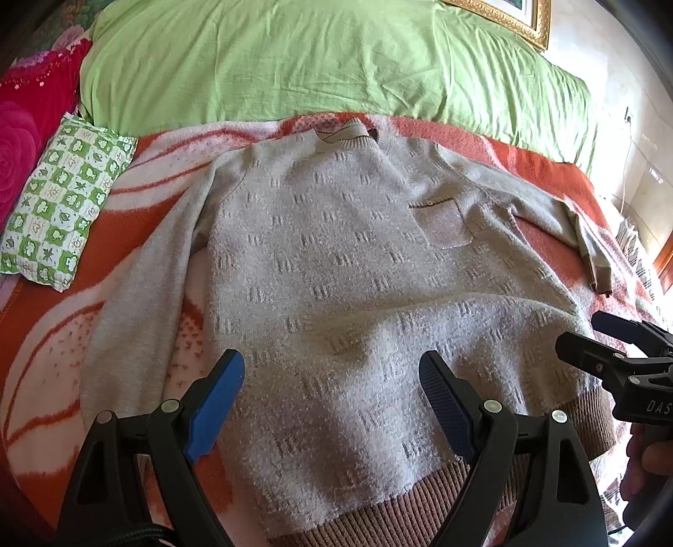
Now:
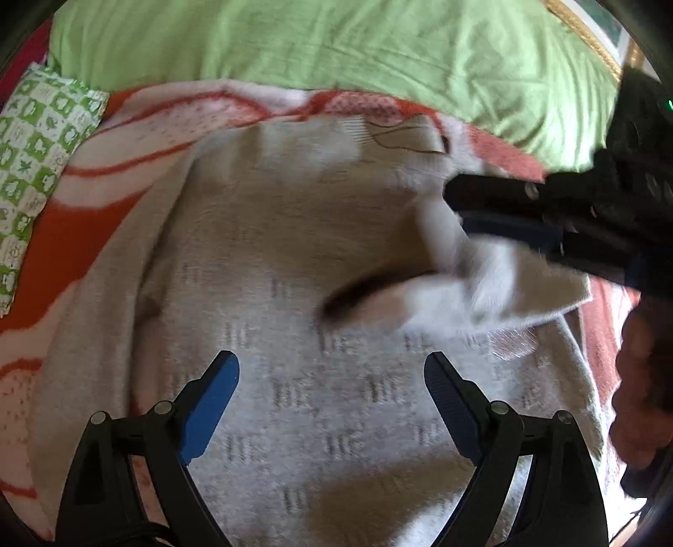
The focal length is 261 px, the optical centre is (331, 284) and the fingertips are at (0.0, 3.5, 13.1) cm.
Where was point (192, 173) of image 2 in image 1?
[216, 175]
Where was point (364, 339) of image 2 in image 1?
[329, 236]
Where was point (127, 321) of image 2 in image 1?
[186, 246]
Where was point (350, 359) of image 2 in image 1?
[321, 246]
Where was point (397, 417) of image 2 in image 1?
[357, 273]
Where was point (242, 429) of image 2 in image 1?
[258, 283]
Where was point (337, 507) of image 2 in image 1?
[323, 328]
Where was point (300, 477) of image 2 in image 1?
[297, 311]
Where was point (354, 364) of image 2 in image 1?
[324, 248]
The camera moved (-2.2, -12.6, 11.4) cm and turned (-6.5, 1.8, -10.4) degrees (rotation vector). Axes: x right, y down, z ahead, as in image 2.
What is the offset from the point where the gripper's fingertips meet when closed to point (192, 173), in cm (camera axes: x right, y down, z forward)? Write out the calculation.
In image 1: (216, 175)
Lens distortion: too large to triangulate
Depth by eye ≈ 20.3 cm
Right of the camera ≈ -13.0 cm
Down from the camera ≈ -10.3 cm
Offset = (right, down, depth) − fingertips = (-13.0, -10.3, 20.3) − (0.0, 3.5, 13.1) = (-13.0, -13.8, 7.2) cm
Between the fingers? no
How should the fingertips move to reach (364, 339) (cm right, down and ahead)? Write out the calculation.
In image 1: (329, 236)
Lens distortion: small
Corrected for the turn = (329, 236) rotated by (6.5, -1.8, 10.4) degrees = (332, 204)
Parallax in y = 204 − 339 = -135 px
Pixels from centre = 204 − 284 = -80 px
Depth = (focal length × move down − pixels from centre × move ahead) / parallax = (261 × (-12.6) − (-80) × 11.4) / (-135) = (-3288.6 − (-912)) / (-135) = -2376.6 / (-135) = 17.6 cm
Right of the camera = (x − centre x) × depth / focal length = (364 − 331) × 17.6 / 261 = 2.2 cm
Down from the camera = (y − centre y) × depth / focal length = (339 − 284) × 17.6 / 261 = 3.7 cm
Offset = (right, down, depth) − fingertips = (2.2, 3.7, 17.6) − (0.0, 3.5, 13.1) = (2.2, 0.2, 4.5) cm
Between the fingers? no
